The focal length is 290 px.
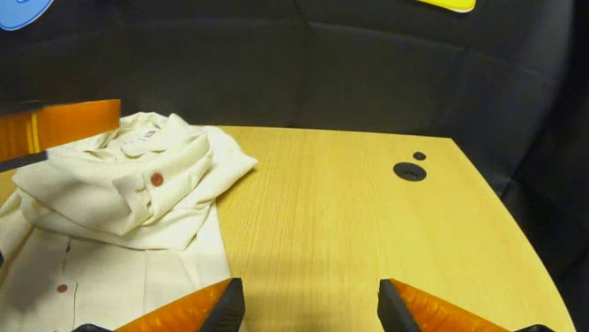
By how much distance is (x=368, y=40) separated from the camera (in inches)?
16.33

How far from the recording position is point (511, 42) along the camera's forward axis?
37.4cm

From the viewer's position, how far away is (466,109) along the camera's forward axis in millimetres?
494

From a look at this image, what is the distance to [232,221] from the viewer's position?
32.2 centimetres

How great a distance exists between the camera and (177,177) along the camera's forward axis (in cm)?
30.9

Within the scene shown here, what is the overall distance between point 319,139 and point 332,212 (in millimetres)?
213

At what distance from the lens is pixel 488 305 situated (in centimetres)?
19.3

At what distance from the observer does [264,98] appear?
0.51m

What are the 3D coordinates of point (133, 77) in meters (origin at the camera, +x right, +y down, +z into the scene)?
(-0.326, -0.201, 0.476)

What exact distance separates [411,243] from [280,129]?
0.35 meters

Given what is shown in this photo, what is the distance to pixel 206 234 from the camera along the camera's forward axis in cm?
29.0

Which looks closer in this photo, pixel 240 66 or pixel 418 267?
pixel 418 267

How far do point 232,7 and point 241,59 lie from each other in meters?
0.11

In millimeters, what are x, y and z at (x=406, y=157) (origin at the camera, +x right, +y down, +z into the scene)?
(191, -17, 454)

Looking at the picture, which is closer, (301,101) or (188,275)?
(188,275)

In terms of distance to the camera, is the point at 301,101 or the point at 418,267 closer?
the point at 418,267

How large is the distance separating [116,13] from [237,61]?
0.879 ft

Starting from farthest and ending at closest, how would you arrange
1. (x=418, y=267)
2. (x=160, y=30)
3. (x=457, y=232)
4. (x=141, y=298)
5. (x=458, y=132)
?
(x=458, y=132) → (x=160, y=30) → (x=457, y=232) → (x=418, y=267) → (x=141, y=298)

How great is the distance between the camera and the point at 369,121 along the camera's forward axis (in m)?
0.53

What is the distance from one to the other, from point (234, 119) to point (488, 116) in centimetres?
53.6

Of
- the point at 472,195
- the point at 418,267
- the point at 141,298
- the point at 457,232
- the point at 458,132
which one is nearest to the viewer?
the point at 141,298

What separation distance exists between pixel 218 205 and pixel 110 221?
140 mm

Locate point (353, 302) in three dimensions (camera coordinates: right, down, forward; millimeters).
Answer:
(51, 139, 223)
